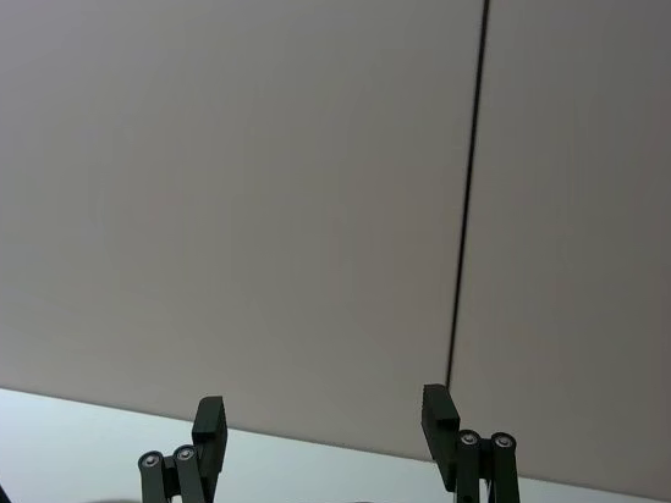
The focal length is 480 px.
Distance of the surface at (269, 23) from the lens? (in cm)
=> Around 35.4 cm.
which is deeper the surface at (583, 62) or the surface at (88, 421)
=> The more distant is the surface at (88, 421).
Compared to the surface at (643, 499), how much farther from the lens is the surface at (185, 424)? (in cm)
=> It's 8.0 cm deeper.
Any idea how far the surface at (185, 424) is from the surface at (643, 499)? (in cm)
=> 40.7 cm or so.
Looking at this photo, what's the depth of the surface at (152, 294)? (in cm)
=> Roughly 44.5 cm from the viewpoint.
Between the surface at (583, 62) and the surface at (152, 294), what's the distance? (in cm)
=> Straight line: 39.0 cm.
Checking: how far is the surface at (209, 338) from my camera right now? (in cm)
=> It's roughly 44.5 cm from the lens.
